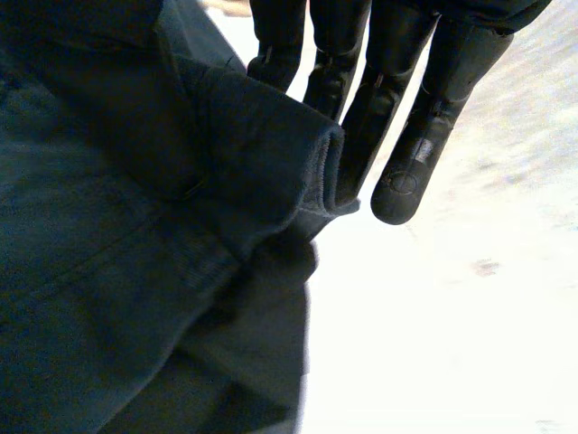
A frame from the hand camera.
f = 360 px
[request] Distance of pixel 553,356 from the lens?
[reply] 43.4 centimeters
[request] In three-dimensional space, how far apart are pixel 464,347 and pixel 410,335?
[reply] 12.5 centimeters
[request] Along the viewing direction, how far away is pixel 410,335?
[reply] 34.9 centimeters
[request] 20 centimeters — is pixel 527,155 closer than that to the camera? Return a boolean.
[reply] false
